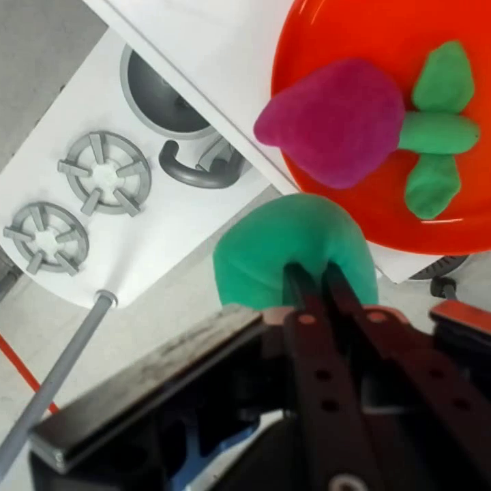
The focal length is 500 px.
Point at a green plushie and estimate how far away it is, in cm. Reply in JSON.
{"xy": [301, 230], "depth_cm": 16.9}
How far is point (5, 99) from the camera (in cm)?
119.7
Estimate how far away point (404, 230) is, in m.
0.287
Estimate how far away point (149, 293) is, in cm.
141.2
